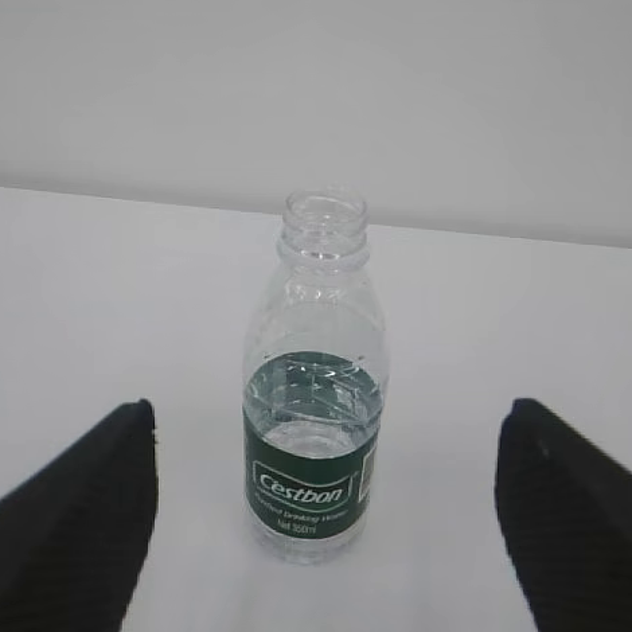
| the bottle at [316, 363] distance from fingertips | 119 mm |
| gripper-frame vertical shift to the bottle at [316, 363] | 52 mm down |
